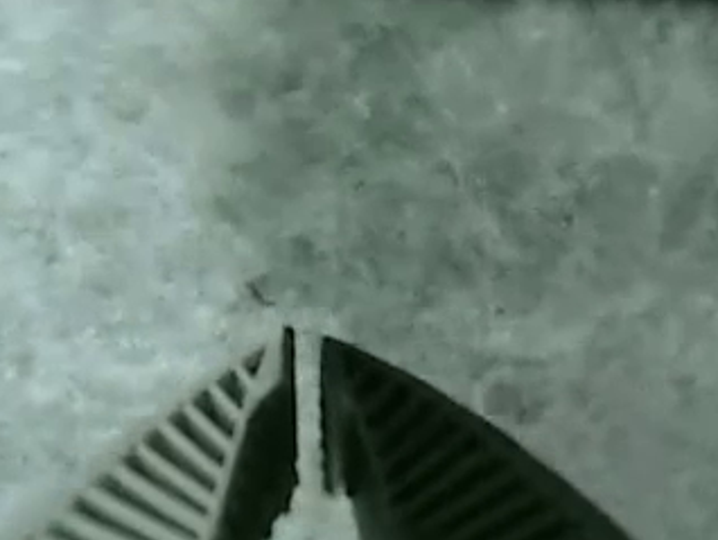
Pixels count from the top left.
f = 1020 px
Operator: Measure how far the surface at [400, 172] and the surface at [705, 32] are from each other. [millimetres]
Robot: 42
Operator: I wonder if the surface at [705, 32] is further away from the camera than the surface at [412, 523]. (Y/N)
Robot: Y.
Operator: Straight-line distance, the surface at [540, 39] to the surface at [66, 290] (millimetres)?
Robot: 69
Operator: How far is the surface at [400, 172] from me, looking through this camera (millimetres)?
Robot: 130
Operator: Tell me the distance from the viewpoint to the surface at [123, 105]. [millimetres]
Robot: 128
